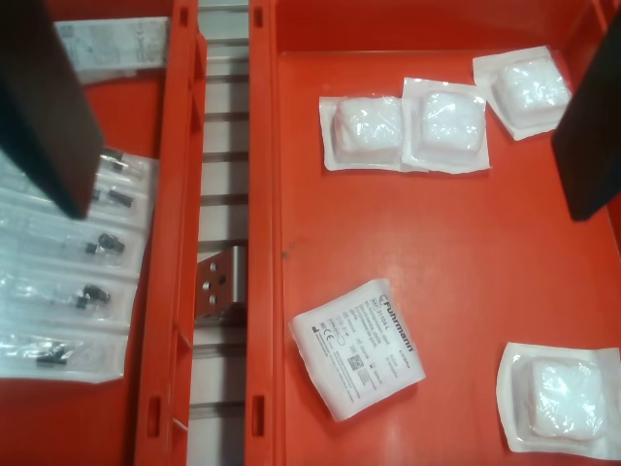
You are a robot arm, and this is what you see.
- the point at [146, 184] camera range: 450 millimetres.
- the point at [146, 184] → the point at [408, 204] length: 203 millimetres.
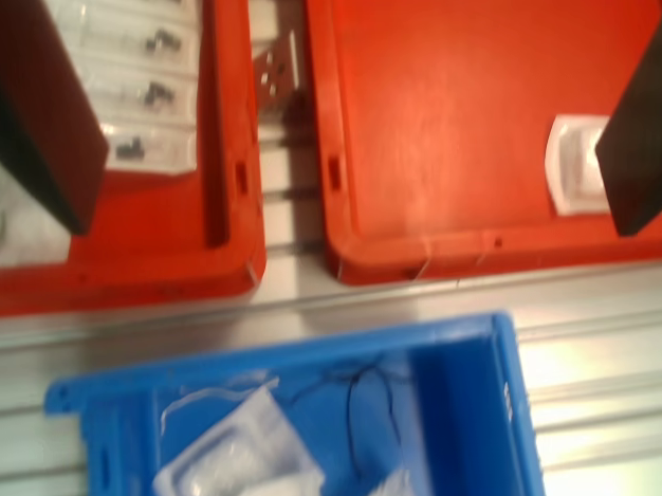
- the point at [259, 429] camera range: 414 millimetres.
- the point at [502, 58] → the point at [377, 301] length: 209 millimetres.
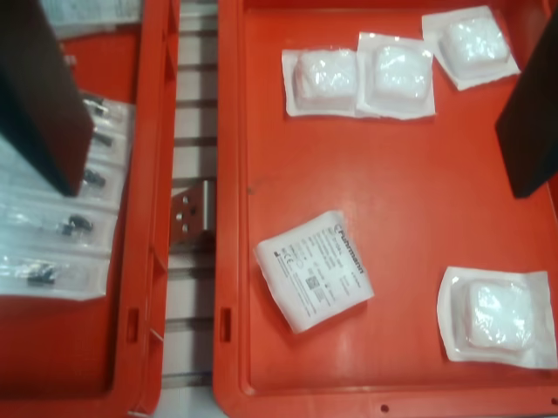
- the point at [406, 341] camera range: 398 millimetres.
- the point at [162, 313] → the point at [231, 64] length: 193 millimetres.
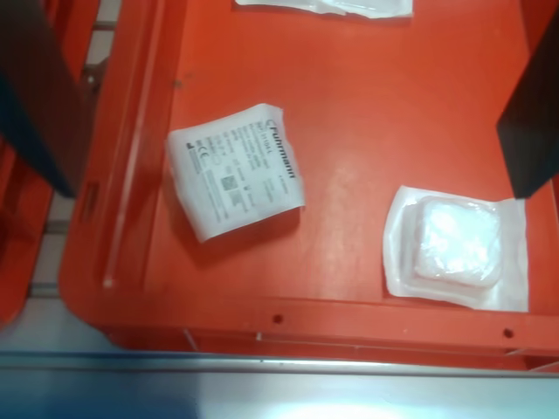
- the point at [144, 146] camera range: 299 millimetres.
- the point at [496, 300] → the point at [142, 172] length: 217 millimetres.
